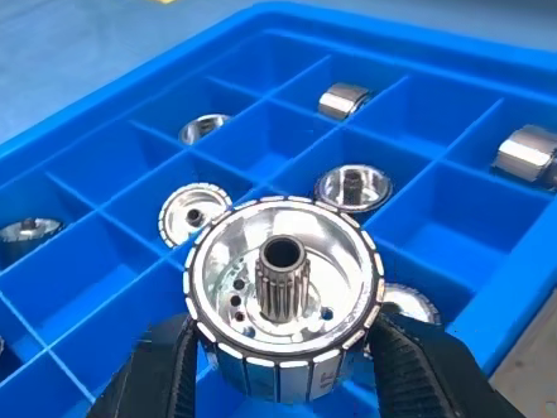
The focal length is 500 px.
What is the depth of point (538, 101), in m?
0.22
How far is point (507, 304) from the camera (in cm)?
15.0
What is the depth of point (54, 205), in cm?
26.7
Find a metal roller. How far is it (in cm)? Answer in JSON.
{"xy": [283, 289], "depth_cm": 9.7}
